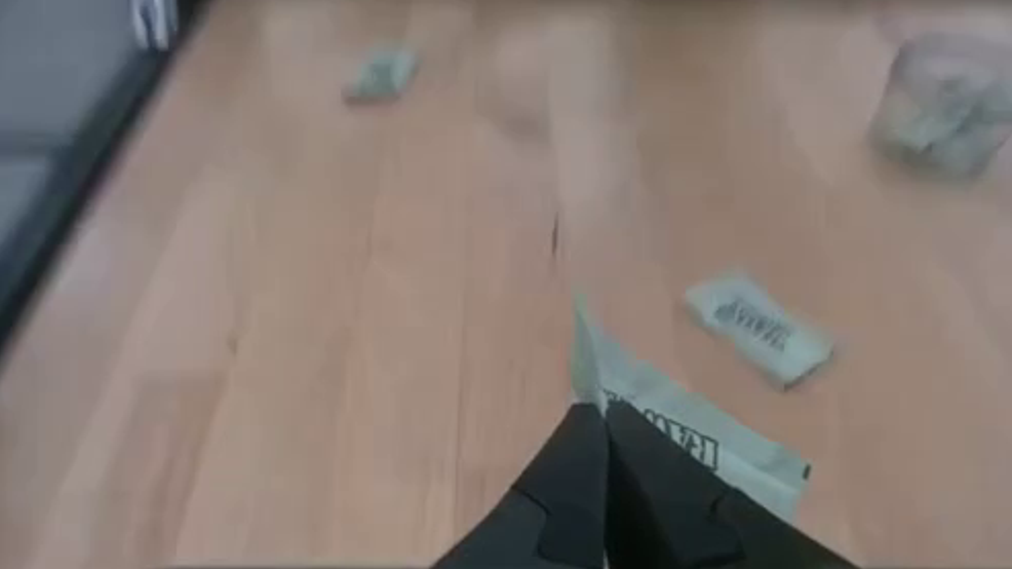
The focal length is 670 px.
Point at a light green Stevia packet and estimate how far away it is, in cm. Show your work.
Position in the image: (781, 344)
Edges: (705, 282), (812, 369)
Size in the image = √((812 − 705)² + (369 − 282)²) = 138 px
Real size ≈ 6.1 cm
Depth = focal length × real size / size in the image = 670 × 6.1 / 138 = 29.6 cm
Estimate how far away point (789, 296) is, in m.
0.306
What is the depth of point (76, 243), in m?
0.312
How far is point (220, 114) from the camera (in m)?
0.383
